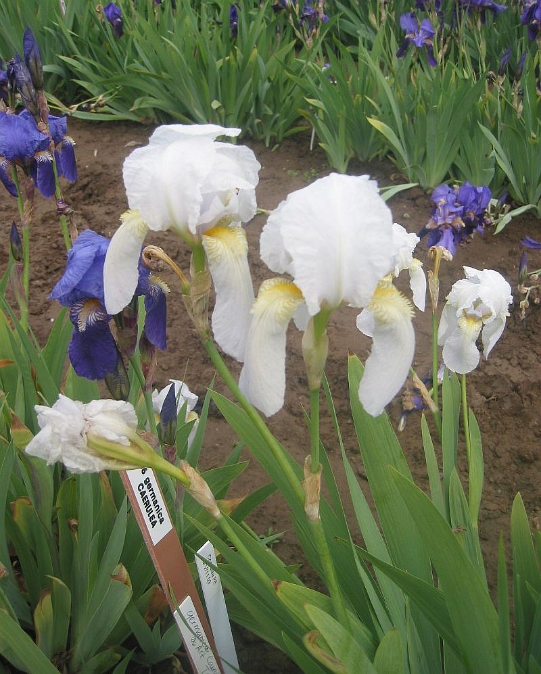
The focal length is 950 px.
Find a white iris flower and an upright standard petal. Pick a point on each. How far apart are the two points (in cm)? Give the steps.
White iris flower: pixel (328, 279), depth ≈ 53.3 cm
Upright standard petal: pixel (332, 241), depth ≈ 52.7 cm
Difference in the image plane ≈ 2.1 cm
Depth difference = 53.3 - 52.7 = 0.6 cm
Straight-line distance = √(difference in the image plane² + depth difference²) = √(2.1² + 0.6²) = 2.2 cm
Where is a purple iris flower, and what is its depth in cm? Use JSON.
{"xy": [92, 309], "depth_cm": 68.2}
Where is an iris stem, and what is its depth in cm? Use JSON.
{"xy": [254, 419], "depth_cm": 58.5}
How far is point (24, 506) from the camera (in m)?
0.795
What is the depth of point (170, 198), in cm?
56.4
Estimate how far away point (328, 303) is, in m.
0.545
